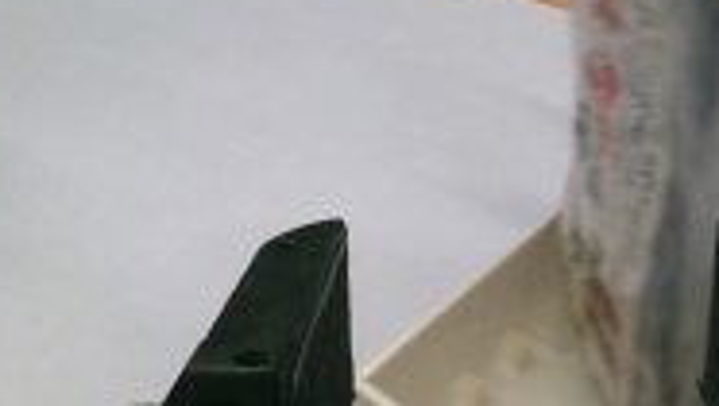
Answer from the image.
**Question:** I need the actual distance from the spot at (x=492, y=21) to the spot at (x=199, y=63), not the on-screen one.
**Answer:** 0.179 metres.

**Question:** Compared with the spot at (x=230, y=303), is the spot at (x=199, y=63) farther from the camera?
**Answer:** Yes.

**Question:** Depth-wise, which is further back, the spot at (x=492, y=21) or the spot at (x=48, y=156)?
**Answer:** The spot at (x=492, y=21).

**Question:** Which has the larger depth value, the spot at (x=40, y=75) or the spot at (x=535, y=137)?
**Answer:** The spot at (x=40, y=75).

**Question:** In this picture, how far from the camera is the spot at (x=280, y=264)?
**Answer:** 0.093 metres.

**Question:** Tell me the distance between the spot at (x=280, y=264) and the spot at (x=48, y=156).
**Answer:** 0.380 metres.

